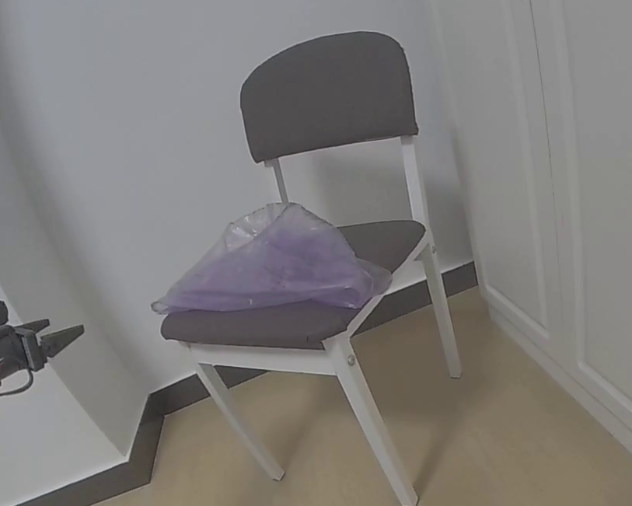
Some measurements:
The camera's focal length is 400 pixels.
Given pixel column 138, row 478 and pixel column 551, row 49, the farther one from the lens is pixel column 138, row 478.
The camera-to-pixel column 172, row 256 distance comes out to 1.150 meters.
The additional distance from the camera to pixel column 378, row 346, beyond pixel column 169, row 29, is 0.196 meters.
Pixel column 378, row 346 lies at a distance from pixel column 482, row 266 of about 0.403 meters.
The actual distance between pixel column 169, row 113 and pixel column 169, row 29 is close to 0.208 meters.
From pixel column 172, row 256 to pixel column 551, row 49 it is 1.018 meters.
